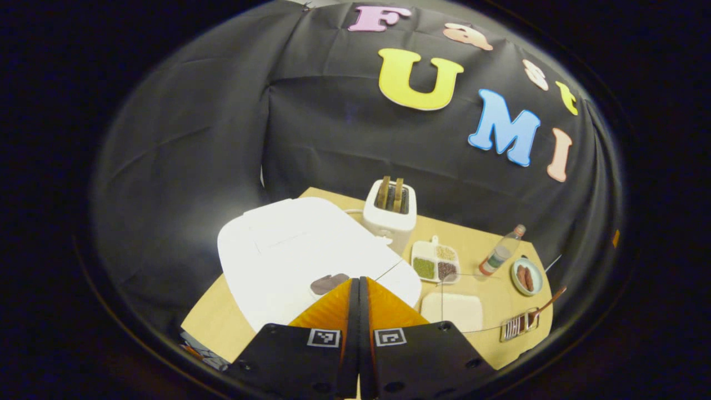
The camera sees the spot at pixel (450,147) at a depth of 24 inches.
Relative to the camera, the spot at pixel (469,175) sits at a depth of 25 inches.
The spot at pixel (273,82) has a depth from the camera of 23 inches.
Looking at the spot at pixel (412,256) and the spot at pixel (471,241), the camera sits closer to the spot at pixel (412,256).
